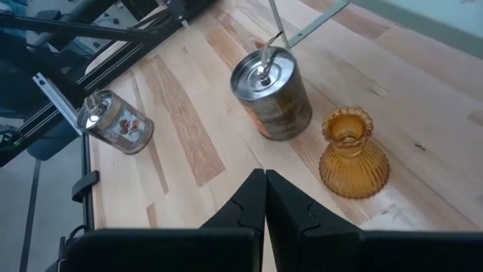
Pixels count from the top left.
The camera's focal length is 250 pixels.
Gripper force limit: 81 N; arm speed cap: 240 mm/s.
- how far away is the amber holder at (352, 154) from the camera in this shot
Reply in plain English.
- Its depth is about 20.9 cm.
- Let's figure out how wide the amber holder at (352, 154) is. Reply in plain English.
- Roughly 6.1 cm.
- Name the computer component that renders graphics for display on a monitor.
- The graphics card (GPU)
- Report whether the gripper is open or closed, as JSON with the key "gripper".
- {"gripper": "closed"}
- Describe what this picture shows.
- A black gripper reaches over a light wooden surface with a ribbed amber glass vessel and two metal cans that have utensils in them.
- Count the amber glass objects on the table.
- Just one
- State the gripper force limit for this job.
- The gripper force limit is 81 N.
